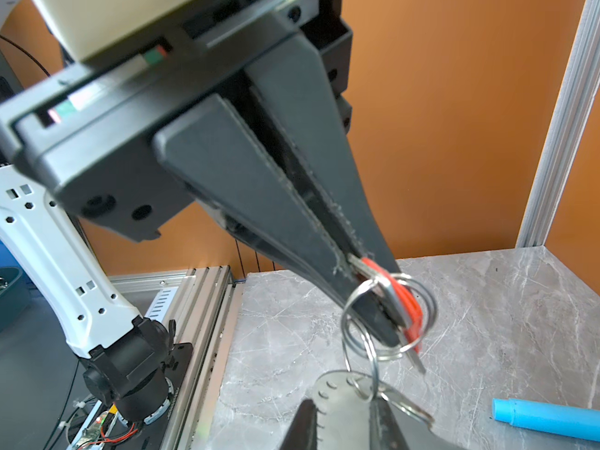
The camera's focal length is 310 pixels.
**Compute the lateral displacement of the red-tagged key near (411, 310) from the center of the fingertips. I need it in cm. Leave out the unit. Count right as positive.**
1.9

